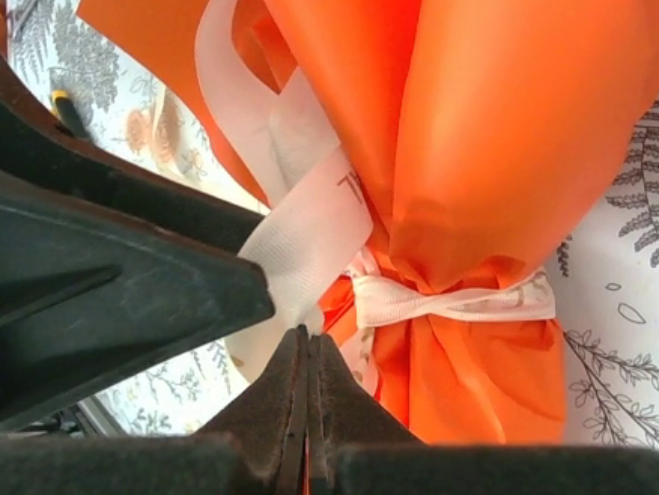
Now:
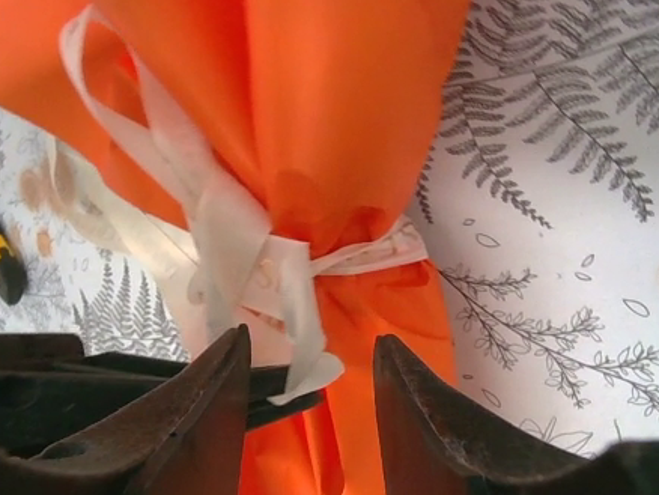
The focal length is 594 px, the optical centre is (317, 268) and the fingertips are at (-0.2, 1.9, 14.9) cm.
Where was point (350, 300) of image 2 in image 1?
[456, 347]
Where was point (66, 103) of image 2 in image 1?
[190, 57]
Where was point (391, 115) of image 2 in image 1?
[568, 158]
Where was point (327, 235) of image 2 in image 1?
[449, 274]
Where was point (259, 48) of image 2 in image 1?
[427, 52]
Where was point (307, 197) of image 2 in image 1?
[438, 231]
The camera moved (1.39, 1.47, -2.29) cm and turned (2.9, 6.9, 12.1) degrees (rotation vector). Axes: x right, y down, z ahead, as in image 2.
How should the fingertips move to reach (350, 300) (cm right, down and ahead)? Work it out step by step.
Match in image 1: (456, 347)
Lens distortion: small
Corrected for the turn = (456, 347) rotated by (-2.9, -6.9, -12.1) degrees = (400, 352)
Parallax in y = 352 - 300 = 52 px
Pixels from centre = 352 - 268 = 84 px
Depth = (focal length * move down - pixels from centre * move ahead) / parallax = (594 * 1.47 - 84 * (-2.29)) / 52 = (873.18 - (-192.36)) / 52 = 1065.54 / 52 = 20.5 cm
Right of the camera = (x - centre x) * depth / focal length = (350 - 317) * 20.5 / 594 = 1.1 cm
Down from the camera = (y - centre y) * depth / focal length = (300 - 268) * 20.5 / 594 = 1.1 cm
From the fingertips = (right, down, depth) - fingertips = (1.1, 1.1, 20.5) - (-0.2, 1.9, 14.9) = (1.3, -0.8, 5.6) cm
Is that point where the fingertips would close? no
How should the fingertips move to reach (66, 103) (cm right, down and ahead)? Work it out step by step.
Match in image 1: (190, 57)
Lens distortion: small, but there's too little parallax to triangulate reliably
Estimated depth: about 25.8 cm
Right of the camera: about -11.0 cm
Down from the camera: about -7.3 cm
From the fingertips = (right, down, depth) - fingertips = (-11.0, -7.3, 25.8) - (-0.2, 1.9, 14.9) = (-10.8, -9.2, 10.9) cm
Is that point where the fingertips would close? no
